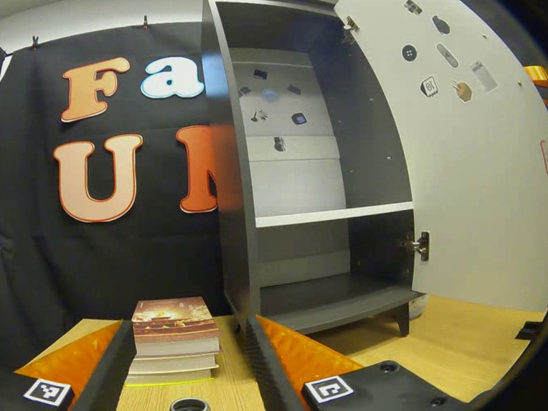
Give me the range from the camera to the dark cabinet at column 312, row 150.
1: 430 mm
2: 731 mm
2

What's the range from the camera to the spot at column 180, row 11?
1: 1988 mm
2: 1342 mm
2

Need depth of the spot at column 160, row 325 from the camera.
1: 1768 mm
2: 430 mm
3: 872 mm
2

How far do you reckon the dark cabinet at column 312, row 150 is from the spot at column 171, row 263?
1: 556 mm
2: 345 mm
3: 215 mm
1

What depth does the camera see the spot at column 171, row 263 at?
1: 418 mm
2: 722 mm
2

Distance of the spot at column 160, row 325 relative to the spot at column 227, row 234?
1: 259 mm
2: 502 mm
1

